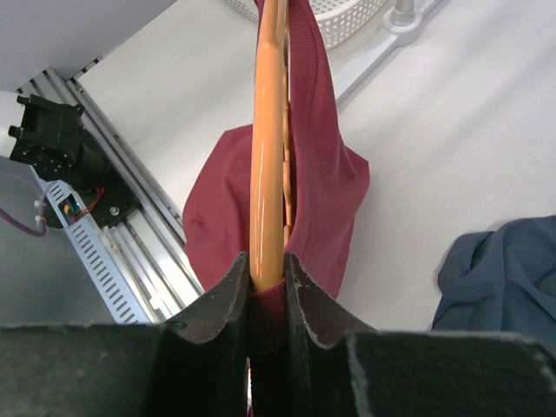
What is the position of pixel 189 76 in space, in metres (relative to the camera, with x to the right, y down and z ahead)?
(-0.153, -0.235, 0.589)

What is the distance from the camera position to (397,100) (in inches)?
19.24

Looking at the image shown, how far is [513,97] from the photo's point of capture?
454mm

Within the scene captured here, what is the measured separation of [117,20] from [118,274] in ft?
1.736

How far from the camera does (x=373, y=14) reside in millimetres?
529

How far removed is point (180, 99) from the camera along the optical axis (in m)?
0.574

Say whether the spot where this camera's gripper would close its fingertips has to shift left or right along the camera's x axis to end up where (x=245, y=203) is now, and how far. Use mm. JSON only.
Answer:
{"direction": "left", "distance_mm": 39}

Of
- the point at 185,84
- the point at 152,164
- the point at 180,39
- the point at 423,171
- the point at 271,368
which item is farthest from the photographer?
the point at 180,39

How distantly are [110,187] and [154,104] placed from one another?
0.163 m

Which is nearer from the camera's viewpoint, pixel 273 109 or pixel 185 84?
pixel 273 109

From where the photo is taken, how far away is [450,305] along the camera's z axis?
0.377 meters

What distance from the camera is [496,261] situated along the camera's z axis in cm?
34.1

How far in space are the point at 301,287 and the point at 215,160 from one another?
42.5 centimetres

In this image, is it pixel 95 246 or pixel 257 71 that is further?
pixel 95 246

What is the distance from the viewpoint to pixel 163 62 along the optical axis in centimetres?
61.4

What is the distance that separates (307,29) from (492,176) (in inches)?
13.92

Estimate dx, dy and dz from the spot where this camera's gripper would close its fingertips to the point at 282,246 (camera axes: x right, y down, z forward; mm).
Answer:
(5, -8, -30)

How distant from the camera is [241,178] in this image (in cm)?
46.3

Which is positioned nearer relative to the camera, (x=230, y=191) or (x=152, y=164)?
(x=230, y=191)

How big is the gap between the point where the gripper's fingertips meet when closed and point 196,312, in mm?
68

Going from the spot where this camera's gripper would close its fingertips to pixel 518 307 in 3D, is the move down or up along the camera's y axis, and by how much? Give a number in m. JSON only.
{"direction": "down", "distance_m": 0.077}

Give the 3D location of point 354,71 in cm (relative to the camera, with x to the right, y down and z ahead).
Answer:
(11.3, -20.5, 49.7)

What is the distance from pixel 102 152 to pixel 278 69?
51.2 centimetres

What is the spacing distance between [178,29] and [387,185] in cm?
49.2

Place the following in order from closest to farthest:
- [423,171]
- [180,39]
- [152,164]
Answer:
[423,171], [152,164], [180,39]

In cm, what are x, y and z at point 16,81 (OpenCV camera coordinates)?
(-50.5, -25.1, 64.9)

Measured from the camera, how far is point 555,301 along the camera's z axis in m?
0.339
